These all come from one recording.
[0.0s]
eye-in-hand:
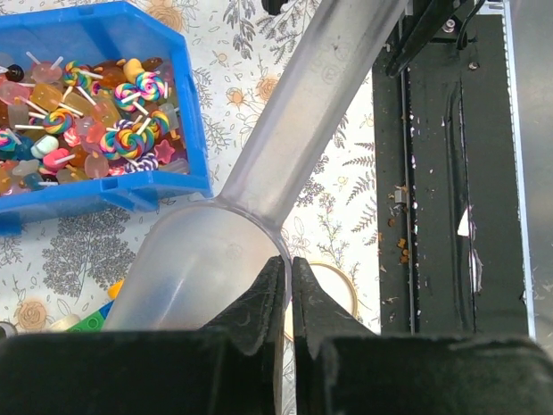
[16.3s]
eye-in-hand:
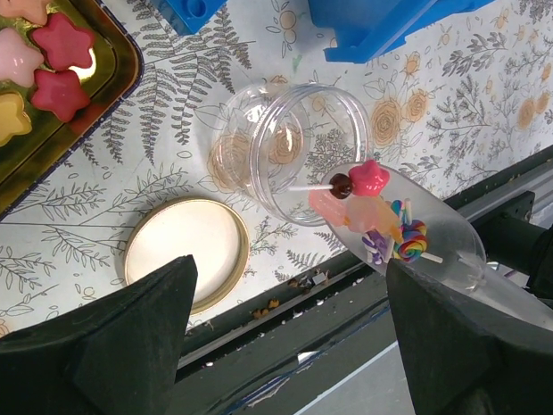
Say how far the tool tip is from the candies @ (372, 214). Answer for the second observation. 9.6 centimetres.
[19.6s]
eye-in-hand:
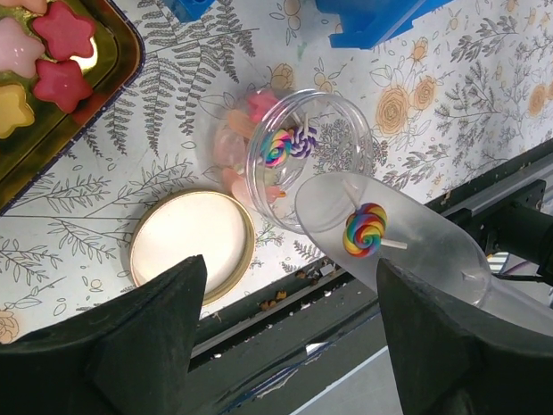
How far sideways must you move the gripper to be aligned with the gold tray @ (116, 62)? 8.8 centimetres to the left.
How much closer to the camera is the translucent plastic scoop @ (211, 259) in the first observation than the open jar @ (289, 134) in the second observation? 13.8 centimetres.
